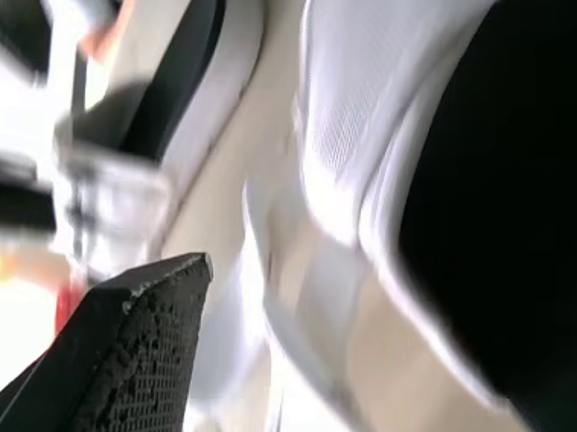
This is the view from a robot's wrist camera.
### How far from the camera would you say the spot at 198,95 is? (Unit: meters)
0.309 meters

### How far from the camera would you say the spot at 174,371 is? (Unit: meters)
0.084 meters

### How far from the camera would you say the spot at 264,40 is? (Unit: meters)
0.303 meters

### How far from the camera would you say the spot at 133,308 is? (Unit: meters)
0.072 meters

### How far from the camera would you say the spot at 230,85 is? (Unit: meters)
0.304 meters

